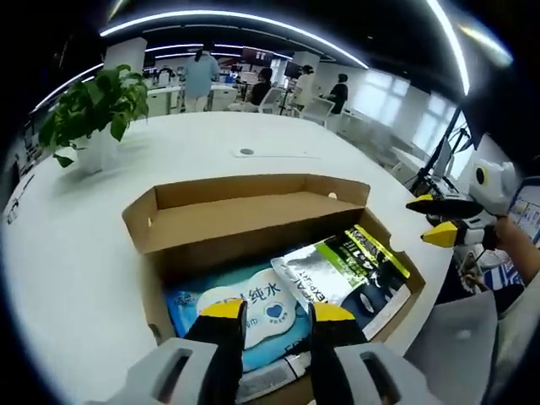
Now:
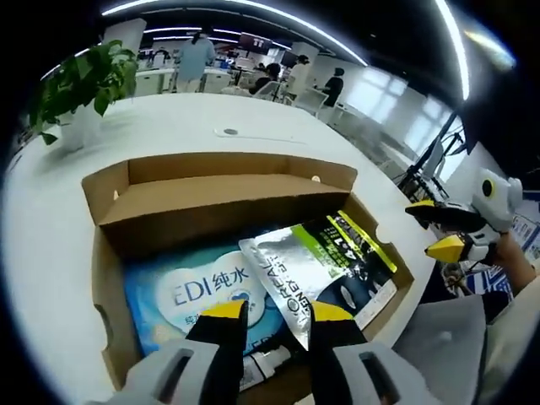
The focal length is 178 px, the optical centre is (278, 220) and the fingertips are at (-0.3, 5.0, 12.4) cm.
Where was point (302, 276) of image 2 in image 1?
[326, 287]
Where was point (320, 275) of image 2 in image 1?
[342, 285]
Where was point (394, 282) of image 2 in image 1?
[408, 286]
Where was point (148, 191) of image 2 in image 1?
[178, 216]
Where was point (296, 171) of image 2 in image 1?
[313, 189]
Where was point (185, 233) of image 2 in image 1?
[221, 255]
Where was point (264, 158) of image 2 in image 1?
[283, 179]
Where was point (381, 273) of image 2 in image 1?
[396, 279]
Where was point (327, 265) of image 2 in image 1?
[348, 276]
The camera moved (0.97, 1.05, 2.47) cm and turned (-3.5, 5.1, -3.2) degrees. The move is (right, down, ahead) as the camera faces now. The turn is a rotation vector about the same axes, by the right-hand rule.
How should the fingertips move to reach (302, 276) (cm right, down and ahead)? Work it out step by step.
Same point in image 1: (326, 287)
Lens distortion: small
With the camera's turn undone = (326, 287) rotated by (3.5, -5.1, 3.2) degrees = (305, 276)
Shift in x = 305 - 302 = 3 px, too small to triangulate
Depth ~ 15.3 cm
Right of the camera ~ 2.1 cm
Down from the camera ~ 5.0 cm
From the fingertips = (right, down, depth) - fingertips = (2.1, 5.0, 15.3) - (-0.3, 5.0, 12.4) = (2.4, 0.0, 2.9) cm
Would closing now pinch that exact spot? no
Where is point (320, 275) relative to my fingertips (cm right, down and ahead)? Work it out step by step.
Same point in image 1: (342, 285)
Lens distortion: small
With the camera's turn undone = (342, 285) rotated by (3.5, -5.1, 3.2) degrees = (320, 274)
Shift in y = 274 - 275 = -1 px, too small to triangulate
Depth ~ 15.9 cm
Right of the camera ~ 3.9 cm
Down from the camera ~ 5.2 cm
From the fingertips = (right, down, depth) - fingertips = (3.9, 5.2, 15.9) - (-0.3, 5.0, 12.4) = (4.2, 0.2, 3.5) cm
Would closing now pinch that exact spot? no
